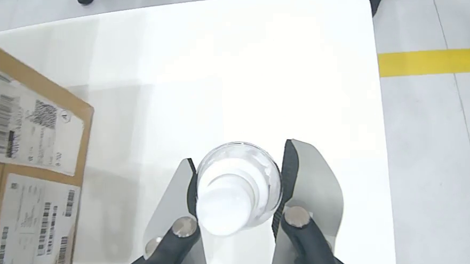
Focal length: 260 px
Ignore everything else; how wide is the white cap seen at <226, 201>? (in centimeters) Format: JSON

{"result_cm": 2.1}

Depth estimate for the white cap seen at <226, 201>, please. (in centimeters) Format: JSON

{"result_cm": 8.8}

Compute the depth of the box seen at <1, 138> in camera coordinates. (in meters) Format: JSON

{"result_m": 0.221}

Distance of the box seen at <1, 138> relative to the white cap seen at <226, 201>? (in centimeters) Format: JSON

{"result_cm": 25.7}

